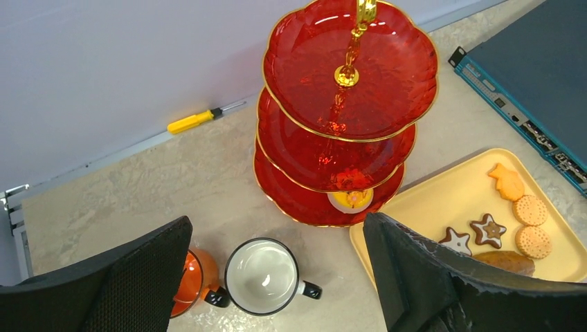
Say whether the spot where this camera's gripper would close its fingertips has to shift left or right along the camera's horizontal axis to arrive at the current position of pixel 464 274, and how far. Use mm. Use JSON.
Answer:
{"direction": "right", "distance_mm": 47}

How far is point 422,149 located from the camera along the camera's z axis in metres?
0.500

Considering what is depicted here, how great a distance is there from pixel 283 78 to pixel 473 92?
1.398 feet

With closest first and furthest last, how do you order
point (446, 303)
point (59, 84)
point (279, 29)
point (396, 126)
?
point (446, 303), point (396, 126), point (279, 29), point (59, 84)

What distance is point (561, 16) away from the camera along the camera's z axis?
52.5 centimetres

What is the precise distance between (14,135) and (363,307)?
1.780ft

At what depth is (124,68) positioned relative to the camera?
391mm

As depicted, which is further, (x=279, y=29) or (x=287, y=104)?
(x=279, y=29)

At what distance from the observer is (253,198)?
1.570 ft

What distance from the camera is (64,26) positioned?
31.4 centimetres

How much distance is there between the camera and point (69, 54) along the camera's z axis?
1.120 ft

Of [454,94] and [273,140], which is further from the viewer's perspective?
[454,94]

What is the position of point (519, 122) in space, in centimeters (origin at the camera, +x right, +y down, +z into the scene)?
(37.1, -7.8, 49.3)

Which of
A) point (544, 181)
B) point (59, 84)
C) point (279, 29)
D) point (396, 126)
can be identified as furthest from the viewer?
point (544, 181)

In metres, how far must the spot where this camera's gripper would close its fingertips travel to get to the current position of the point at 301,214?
0.295

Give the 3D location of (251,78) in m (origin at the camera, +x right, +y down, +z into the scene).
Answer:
(-0.080, -0.157, 0.516)

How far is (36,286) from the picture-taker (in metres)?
0.067

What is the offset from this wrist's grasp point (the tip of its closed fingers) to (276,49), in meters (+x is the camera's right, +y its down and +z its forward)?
(-0.012, -0.134, 0.123)

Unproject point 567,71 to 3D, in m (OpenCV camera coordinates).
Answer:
(0.449, -0.162, 0.491)

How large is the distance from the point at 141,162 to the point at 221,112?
15.9cm

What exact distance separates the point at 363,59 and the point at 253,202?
283mm

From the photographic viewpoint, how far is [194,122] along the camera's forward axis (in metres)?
0.521

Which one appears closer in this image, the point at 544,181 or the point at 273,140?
the point at 273,140

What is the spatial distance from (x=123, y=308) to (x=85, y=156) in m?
0.523

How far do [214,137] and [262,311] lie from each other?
0.295m

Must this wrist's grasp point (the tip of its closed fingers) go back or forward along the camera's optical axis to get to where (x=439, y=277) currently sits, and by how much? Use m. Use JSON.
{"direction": "back", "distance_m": 0.074}

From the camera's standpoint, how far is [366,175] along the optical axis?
33.8cm
